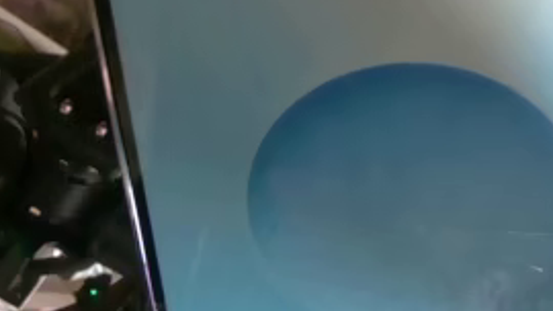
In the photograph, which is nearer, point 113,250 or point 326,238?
point 326,238

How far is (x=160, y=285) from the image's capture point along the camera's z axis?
95 mm

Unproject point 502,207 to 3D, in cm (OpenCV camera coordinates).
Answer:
(2.8, 0.7, 8.1)

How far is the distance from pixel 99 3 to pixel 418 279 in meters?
0.053

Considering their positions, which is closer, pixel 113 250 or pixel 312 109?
pixel 312 109

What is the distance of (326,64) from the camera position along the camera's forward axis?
7.7 centimetres

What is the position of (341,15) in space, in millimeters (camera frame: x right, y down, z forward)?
(7, -16, 74)

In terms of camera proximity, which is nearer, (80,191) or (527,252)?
(527,252)

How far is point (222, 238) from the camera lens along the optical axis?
0.300ft

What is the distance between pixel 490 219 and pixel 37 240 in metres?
0.463

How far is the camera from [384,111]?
0.258ft

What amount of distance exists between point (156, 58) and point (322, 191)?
26mm

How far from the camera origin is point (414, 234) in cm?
8.6

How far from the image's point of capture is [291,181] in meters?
0.086

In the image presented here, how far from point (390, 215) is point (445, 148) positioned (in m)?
0.012

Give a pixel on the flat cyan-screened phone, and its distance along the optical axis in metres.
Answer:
(410, 111), 0.078 metres

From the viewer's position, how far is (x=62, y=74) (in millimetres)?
370

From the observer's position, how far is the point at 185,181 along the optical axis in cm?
8.8
